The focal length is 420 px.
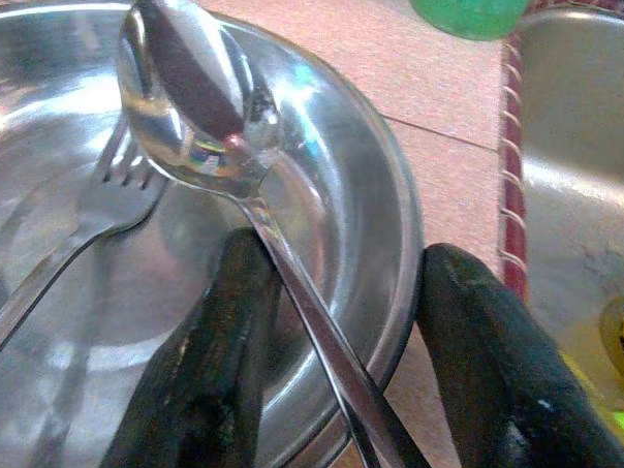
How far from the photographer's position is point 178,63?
110mm

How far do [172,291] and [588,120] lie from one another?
13.91 inches

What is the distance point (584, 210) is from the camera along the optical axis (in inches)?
14.64

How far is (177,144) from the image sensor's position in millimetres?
112

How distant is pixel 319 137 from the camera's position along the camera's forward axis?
147 millimetres

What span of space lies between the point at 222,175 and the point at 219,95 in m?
0.02

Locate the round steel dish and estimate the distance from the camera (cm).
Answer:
(370, 198), 13.1 cm

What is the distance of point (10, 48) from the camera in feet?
0.47

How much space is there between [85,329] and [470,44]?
0.23 metres

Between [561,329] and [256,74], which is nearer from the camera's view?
[256,74]

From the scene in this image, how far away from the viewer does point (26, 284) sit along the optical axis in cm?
11.8

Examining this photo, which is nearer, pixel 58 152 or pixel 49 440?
pixel 49 440

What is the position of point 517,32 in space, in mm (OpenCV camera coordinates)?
(119, -117, 238)

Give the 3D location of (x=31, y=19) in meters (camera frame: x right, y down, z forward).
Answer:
(-0.094, -0.072, 0.141)

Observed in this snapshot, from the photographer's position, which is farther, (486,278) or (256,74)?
(256,74)

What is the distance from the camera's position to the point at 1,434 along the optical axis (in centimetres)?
10.1

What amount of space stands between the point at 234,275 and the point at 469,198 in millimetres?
115

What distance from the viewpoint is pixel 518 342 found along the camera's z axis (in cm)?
6.3
